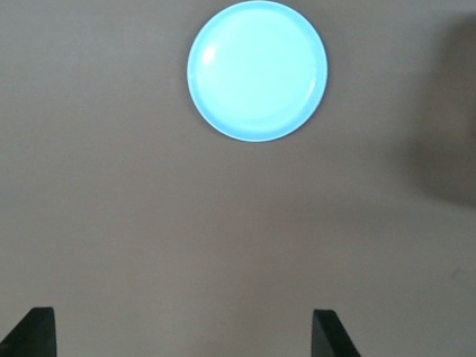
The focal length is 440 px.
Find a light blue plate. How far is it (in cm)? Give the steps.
Location: (258, 56)
Opposite edges: (207, 121), (307, 21)
Size in pixels = √((307 − 207)² + (121 − 21)²) = 141 px
Actual size ≈ 18.5 cm
Depth = focal length × actual size ÷ size in pixels = 440 × 18.5 ÷ 141 = 57.7 cm
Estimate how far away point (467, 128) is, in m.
0.594
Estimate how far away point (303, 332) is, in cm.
67.4
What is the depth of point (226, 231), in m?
0.652
